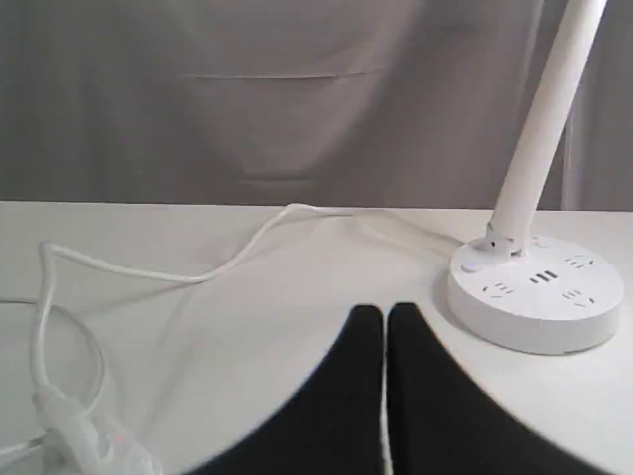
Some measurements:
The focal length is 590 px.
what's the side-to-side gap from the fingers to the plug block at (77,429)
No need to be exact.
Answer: That's 154 millimetres to the left.
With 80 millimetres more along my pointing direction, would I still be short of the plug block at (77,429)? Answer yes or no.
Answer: yes
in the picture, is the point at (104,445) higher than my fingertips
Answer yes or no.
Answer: No.
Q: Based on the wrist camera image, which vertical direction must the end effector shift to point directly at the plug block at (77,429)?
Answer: In the picture, down.
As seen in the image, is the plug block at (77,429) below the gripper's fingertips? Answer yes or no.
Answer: Yes.
